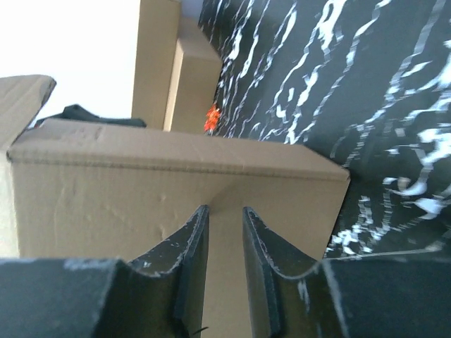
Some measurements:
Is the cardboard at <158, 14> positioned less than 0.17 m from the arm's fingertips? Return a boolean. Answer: False
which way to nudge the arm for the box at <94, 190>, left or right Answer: Left.
